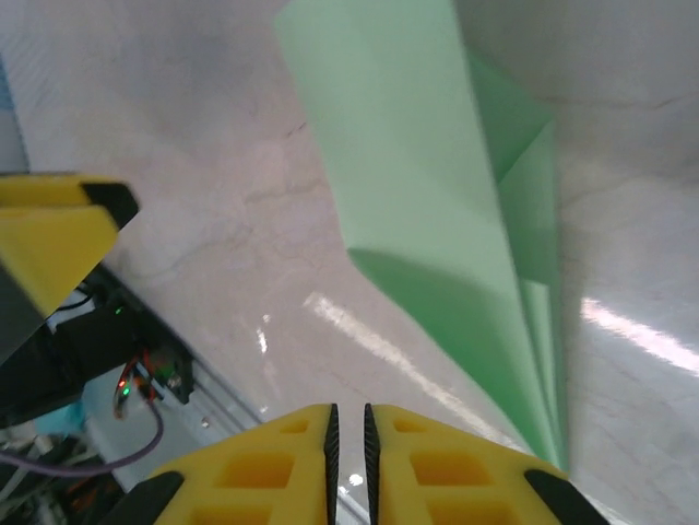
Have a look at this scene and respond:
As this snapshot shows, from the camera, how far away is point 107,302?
44.9cm

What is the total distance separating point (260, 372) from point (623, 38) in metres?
0.27

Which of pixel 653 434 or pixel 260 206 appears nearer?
pixel 653 434

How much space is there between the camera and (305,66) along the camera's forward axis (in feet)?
0.61

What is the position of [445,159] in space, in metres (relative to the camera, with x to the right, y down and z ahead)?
(0.037, -0.039, 0.158)

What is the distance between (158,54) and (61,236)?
0.16m

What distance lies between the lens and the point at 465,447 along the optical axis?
0.07 meters

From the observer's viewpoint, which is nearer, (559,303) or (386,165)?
(559,303)

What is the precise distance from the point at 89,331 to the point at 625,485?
419 mm

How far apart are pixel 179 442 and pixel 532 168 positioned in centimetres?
49.5

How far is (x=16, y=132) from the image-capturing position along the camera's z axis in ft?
1.70

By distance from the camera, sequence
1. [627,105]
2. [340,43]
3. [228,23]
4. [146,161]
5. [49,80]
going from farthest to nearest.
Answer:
[49,80] → [146,161] → [228,23] → [340,43] → [627,105]

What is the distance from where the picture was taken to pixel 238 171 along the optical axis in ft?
0.81

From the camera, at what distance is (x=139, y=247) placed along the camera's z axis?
0.38 m

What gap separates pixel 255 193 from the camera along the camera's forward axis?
0.793 ft

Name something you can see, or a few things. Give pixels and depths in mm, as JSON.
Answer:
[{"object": "paper plane", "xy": [437, 197], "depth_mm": 166}]

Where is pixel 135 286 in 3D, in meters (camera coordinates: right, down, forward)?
(-0.205, 0.022, 0.420)

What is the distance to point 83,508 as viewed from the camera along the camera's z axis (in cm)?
272.9
